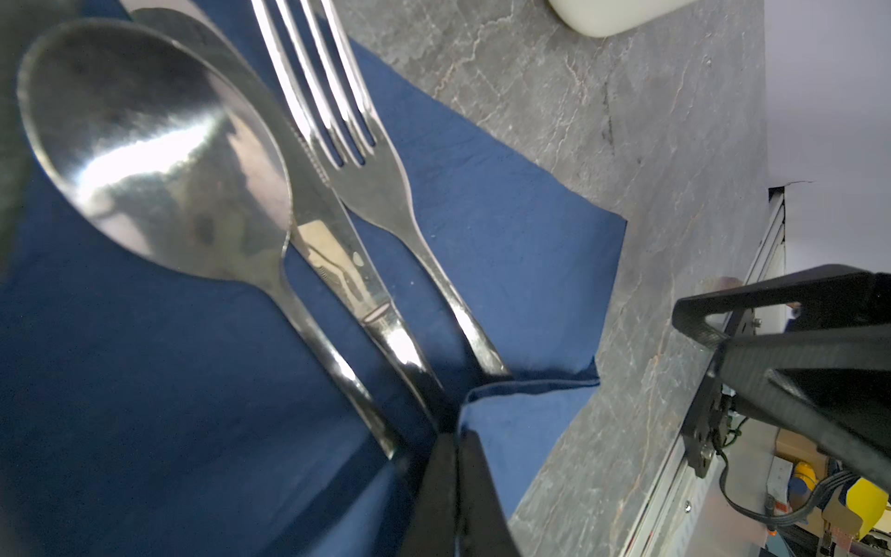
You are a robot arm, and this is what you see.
Prompt: A person stands opposite the camera, facing it. Is 'reach left from the knife at x=326, y=240' the right advice for getting the spoon at x=153, y=145?
(A) yes (B) no
Response: (B) no

Prompt: Which direction should the spoon at x=153, y=145 be pushed, toward the camera or away from the camera, so it ends up the same distance from the lens as the fork at x=369, y=180?
(A) toward the camera (B) away from the camera
Response: (B) away from the camera

Prompt: Which direction, left or right, in the image should the fork at x=369, y=180 be carried to place it onto the spoon at x=153, y=145?
(A) left (B) right
Response: (A) left

Prompt: By the rule that equal-sized things look smaller with distance, which of two equal-sized objects at these positions would seem smallest, the spoon at x=153, y=145 or the knife at x=326, y=240?
(A) the spoon (B) the knife
Response: (B) the knife

